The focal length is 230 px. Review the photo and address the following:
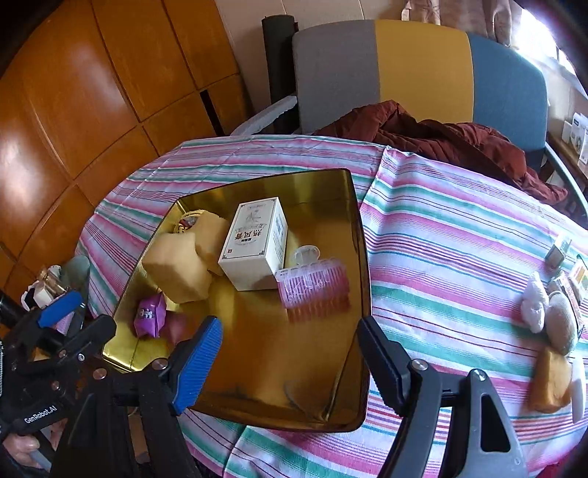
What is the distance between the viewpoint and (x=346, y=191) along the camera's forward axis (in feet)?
0.931

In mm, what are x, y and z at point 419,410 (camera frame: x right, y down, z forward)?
(39, 46, 48)

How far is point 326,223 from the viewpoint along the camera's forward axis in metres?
0.286

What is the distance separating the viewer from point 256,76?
106.0cm

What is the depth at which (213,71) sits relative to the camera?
0.893 meters

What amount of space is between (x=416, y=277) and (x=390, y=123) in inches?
17.77

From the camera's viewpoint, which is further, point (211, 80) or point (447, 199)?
point (211, 80)

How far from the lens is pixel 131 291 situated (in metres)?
0.240

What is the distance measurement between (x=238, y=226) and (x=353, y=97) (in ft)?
2.743

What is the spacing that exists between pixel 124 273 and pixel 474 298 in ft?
1.723

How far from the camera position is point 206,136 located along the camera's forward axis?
3.433 feet

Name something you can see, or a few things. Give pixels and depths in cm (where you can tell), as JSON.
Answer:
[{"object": "pink comb-like brush", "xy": [312, 291], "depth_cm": 19.7}, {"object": "orange-brown block", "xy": [549, 382]}, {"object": "white box", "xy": [254, 243], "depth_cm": 21.8}, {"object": "gold tray", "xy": [362, 279]}, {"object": "striped cloth", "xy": [441, 235], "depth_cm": 23.4}]

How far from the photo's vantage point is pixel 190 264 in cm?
22.4

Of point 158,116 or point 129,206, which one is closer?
point 129,206

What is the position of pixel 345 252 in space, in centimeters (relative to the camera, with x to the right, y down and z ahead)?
(6.4, -0.6, 25.1)

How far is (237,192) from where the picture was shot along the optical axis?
1.040 feet

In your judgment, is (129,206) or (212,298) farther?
(129,206)

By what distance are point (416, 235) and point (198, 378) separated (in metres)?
0.265
